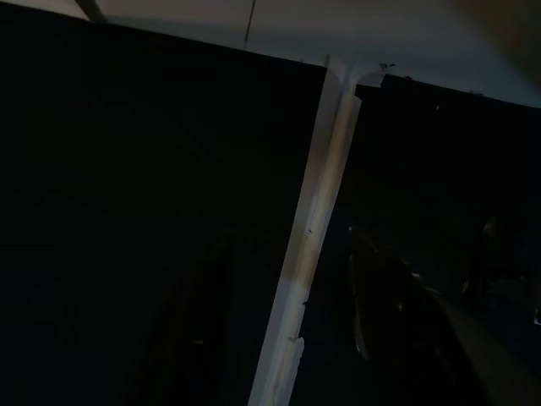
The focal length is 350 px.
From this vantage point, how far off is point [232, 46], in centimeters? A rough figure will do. Somewhere near 63 cm.
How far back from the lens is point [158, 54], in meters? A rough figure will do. Around 0.63 m.
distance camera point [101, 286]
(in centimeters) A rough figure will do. Point [101, 286] sits about 64 cm away.
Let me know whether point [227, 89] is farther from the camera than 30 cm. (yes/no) Yes
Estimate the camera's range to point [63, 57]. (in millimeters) Close to 643 mm.
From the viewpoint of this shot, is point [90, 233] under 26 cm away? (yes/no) No
